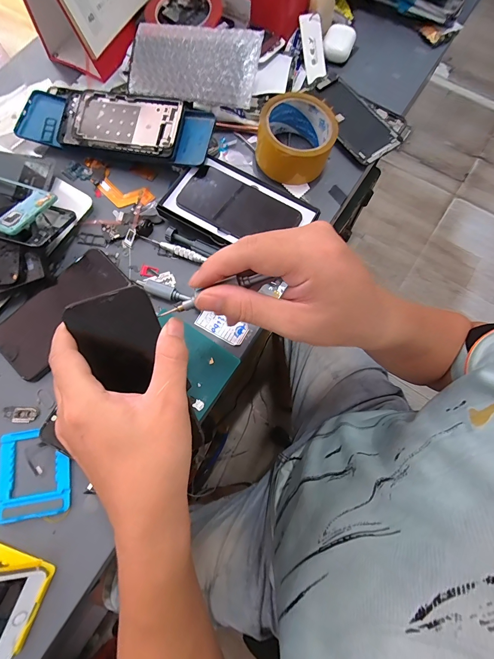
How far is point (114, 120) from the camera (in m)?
0.387
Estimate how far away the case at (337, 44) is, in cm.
45.9
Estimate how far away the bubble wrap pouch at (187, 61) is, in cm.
40.0
